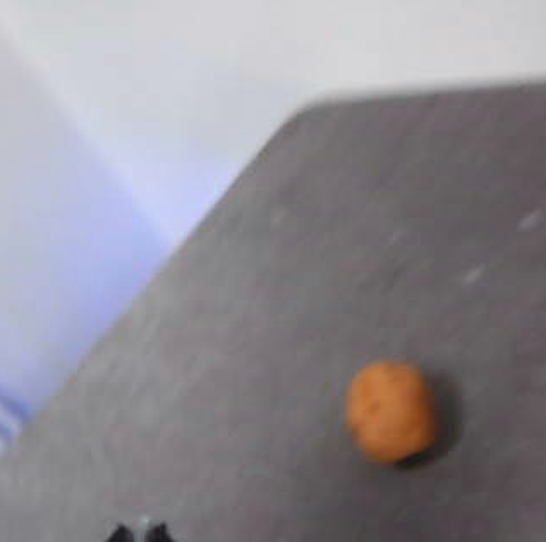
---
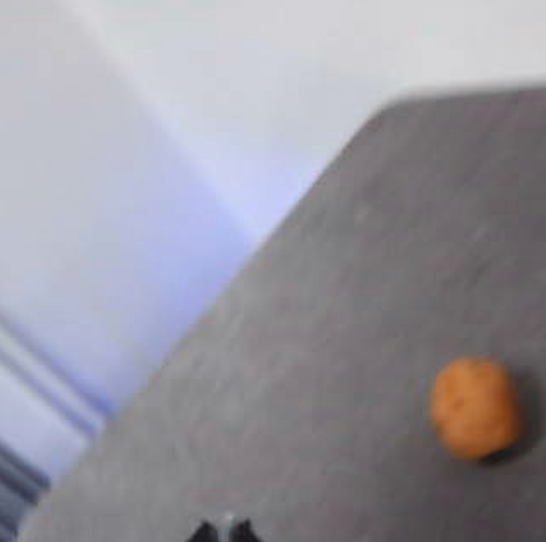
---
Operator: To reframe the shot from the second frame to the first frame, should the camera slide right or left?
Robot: right
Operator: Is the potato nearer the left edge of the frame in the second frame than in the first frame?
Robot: no
